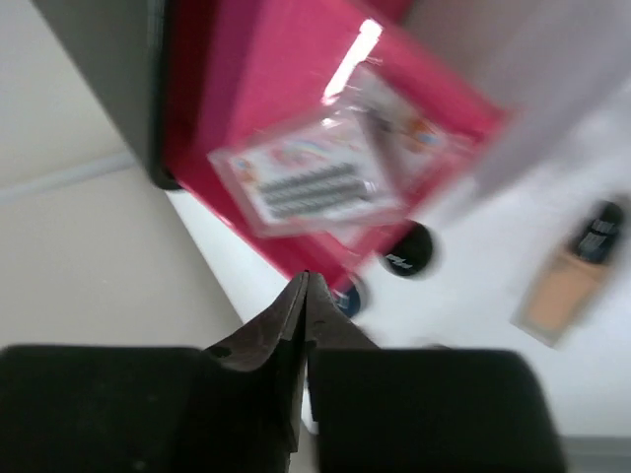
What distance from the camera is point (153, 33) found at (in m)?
0.18

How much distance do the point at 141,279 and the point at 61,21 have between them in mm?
579

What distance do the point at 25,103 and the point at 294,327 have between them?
2.318ft

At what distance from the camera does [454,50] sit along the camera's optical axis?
0.854ft

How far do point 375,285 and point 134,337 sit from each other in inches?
20.91

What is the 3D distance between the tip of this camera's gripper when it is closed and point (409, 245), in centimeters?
7.0

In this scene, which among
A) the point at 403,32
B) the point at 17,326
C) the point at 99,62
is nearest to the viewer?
the point at 99,62

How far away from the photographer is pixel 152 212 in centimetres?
83.2

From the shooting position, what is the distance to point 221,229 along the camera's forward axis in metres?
0.65

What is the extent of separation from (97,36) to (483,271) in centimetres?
31.6

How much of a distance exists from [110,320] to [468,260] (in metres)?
0.67

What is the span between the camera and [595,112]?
216 millimetres

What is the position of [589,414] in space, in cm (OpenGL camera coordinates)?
(20.0, -13.6, -28.8)

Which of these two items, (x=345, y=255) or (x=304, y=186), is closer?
(x=304, y=186)

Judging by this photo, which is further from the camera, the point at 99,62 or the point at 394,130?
the point at 99,62

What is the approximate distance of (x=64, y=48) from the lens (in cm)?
29.2

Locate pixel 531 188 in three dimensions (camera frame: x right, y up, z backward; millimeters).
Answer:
(139, 30, -257)

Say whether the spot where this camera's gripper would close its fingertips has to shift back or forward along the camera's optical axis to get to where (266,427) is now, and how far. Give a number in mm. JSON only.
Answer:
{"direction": "back", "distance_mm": 89}

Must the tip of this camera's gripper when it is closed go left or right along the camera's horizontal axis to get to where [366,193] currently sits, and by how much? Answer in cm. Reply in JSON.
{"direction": "right", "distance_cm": 2.7}

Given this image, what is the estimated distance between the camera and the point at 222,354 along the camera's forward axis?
2.86 inches

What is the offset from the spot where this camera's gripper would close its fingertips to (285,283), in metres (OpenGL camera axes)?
(-0.050, -0.053, -0.411)

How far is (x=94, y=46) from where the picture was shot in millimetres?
247

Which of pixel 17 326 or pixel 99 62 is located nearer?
pixel 99 62

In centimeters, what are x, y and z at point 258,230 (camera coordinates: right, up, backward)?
(-4.4, 0.2, -26.2)

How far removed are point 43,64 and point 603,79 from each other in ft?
2.20

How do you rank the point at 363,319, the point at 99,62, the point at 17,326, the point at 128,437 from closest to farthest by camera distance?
the point at 128,437 < the point at 99,62 < the point at 363,319 < the point at 17,326

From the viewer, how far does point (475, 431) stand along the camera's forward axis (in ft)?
0.10
